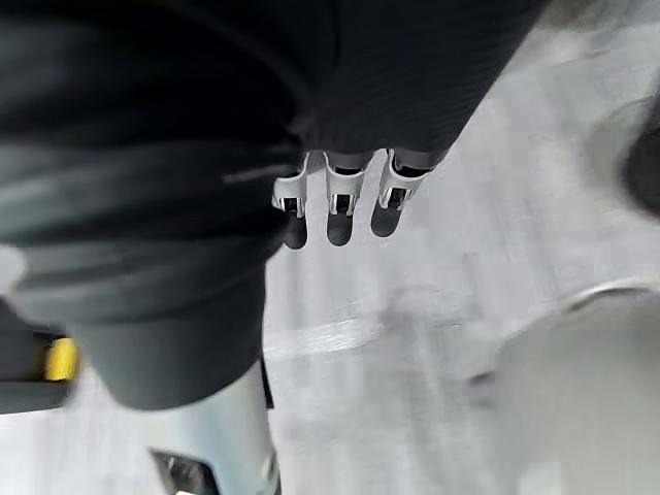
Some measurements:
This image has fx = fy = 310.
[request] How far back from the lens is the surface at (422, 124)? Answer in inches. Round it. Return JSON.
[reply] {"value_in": 3}
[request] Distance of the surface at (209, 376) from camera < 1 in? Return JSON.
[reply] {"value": false}
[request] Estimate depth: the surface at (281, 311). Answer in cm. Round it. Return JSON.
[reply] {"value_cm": 70}
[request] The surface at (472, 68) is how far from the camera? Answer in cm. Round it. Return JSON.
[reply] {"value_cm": 6}
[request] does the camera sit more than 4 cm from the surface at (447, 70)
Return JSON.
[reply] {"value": true}
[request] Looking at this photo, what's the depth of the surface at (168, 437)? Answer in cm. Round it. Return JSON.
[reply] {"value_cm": 7}
